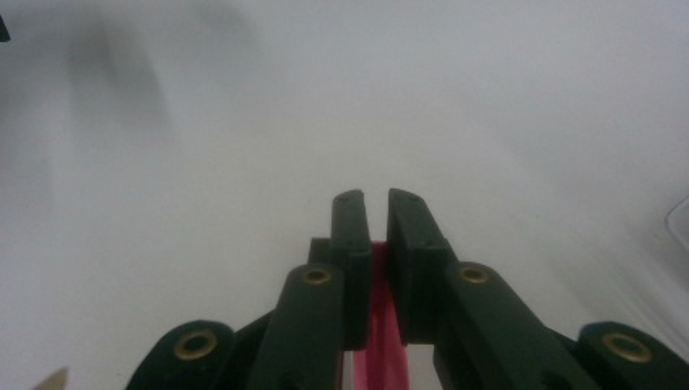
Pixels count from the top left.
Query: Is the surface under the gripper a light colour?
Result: Yes, it's a pale whitish grey.
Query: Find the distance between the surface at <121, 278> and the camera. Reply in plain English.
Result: About 14.4 cm from the camera.
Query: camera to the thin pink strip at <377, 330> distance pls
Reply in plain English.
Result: I'd estimate 8.7 cm.
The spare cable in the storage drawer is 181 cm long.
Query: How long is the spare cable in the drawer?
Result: The spare cable is 181 cm long.
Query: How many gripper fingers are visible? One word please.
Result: Two
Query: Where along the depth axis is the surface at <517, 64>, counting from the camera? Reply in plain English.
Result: Estimated at 22.7 cm.
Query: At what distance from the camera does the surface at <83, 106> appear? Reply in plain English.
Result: Somewhere near 20.5 cm.
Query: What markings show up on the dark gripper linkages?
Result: They have round brass-coloured rings at the joints.
